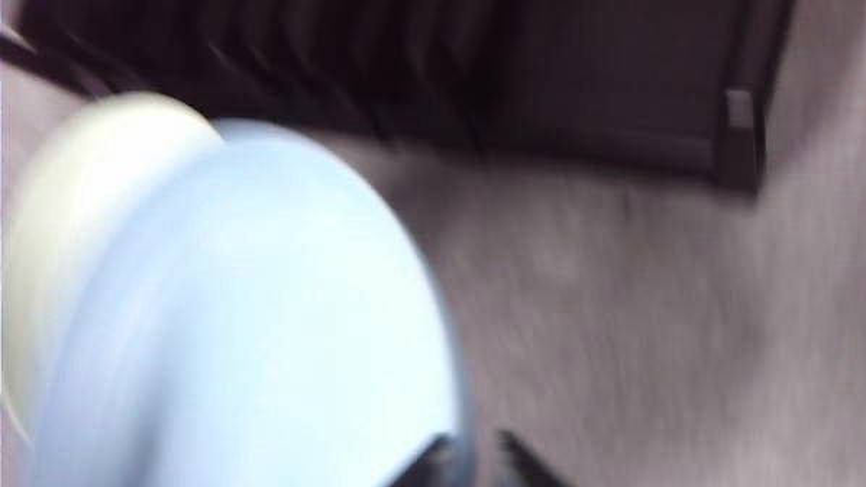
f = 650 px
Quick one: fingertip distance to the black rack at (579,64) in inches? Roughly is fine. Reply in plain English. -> The fingertips are 8 in from the black rack at (579,64).
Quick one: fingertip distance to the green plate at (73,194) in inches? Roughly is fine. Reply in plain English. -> The fingertips are 10 in from the green plate at (73,194).
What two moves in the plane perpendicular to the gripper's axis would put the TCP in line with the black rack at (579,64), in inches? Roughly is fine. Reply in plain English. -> In the gripper's own frame, pointing the fingers straight at the black rack at (579,64) calls for a shift of 2 in right and 3 in up.
